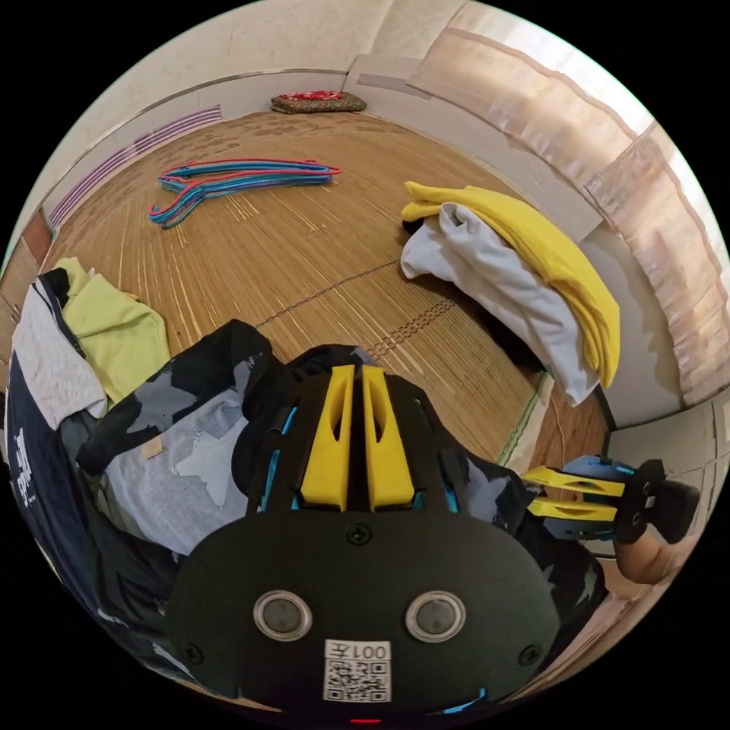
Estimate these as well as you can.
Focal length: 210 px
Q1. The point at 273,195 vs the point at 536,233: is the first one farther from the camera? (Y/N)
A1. Y

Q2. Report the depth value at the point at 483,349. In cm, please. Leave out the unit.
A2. 24.6

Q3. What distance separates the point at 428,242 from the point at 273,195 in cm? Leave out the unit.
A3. 29.4

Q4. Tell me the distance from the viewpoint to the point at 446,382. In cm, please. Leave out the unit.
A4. 21.6

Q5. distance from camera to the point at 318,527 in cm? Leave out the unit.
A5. 4.7

